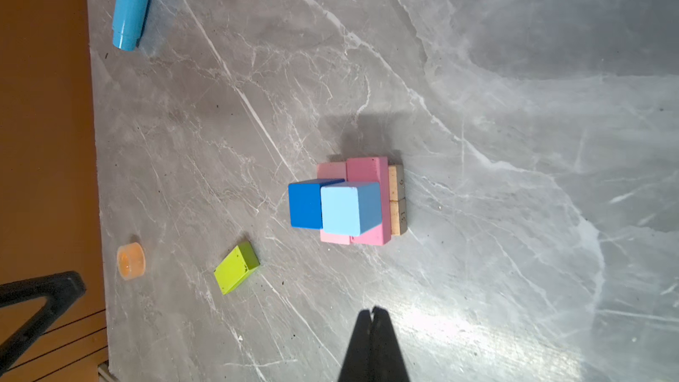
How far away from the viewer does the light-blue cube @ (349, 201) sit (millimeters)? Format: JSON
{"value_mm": 181}

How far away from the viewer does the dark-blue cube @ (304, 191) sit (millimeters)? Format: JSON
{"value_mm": 200}

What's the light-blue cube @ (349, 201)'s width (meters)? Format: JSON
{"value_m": 0.041}

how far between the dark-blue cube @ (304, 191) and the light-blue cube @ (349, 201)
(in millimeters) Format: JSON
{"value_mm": 38}

